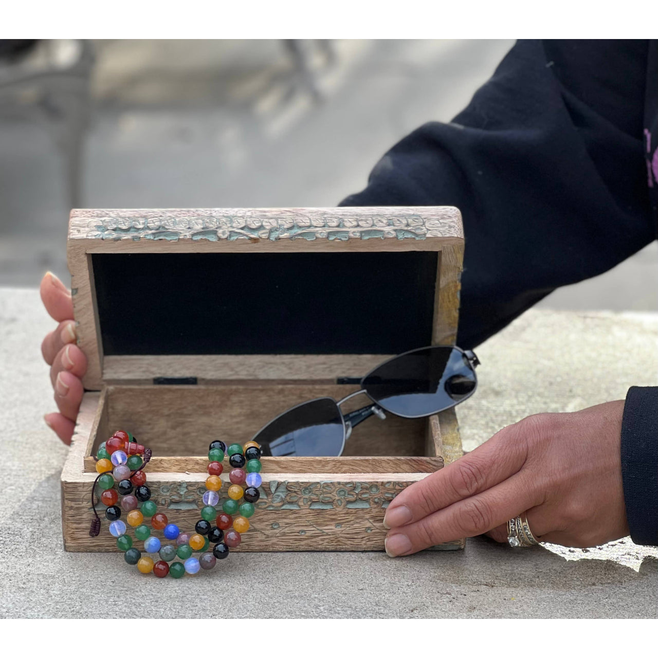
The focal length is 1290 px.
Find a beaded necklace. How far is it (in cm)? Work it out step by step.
Pixel: (141, 507)
Opposite edges: (91, 503), (255, 510)
Apparent size = √((255 - 91)² + (510 - 503)²) = 164 px
True size ≈ 7.9 cm
Depth = focal length · true size / apparent size = 1290 · 7.9 / 164 = 62.1 cm
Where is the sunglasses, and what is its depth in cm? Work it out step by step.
Pixel: (385, 390)
Opposite edges: (260, 448), (477, 361)
Apparent size = √((477 - 260)² + (448 - 361)²) = 234 px
True size ≈ 13.0 cm
Depth = focal length · true size / apparent size = 1290 · 13.0 / 234 = 71.7 cm
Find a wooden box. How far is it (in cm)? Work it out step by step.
Pixel: (258, 355)
Opposite edges: (87, 371), (453, 339)
Apparent size = √((453 - 87)² + (371 - 339)²) = 367 px
True size ≈ 20.1 cm
Depth = focal length · true size / apparent size = 1290 · 20.1 / 367 = 70.7 cm
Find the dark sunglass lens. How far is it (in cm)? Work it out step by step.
Pixel: (422, 381)
Opposite edges: (366, 391), (474, 373)
Apparent size = √((474 - 366)² + (391 - 373)²) = 109 px
True size ≈ 6.1 cm
Depth = focal length · true size / apparent size = 1290 · 6.1 / 109 = 72.2 cm
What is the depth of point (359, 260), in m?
0.703
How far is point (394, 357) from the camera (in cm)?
72.4
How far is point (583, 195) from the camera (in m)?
0.768
